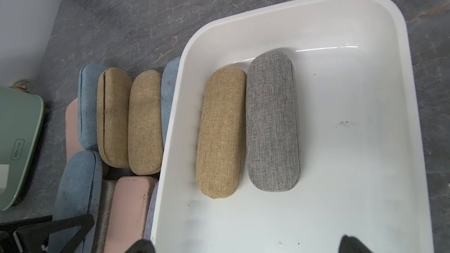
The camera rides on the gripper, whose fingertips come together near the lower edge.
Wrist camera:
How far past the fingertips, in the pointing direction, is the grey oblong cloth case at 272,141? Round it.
16 cm.

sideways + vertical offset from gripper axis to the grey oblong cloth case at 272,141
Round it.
3 cm to the right / 5 cm down.

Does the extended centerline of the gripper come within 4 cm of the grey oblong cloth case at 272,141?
No.

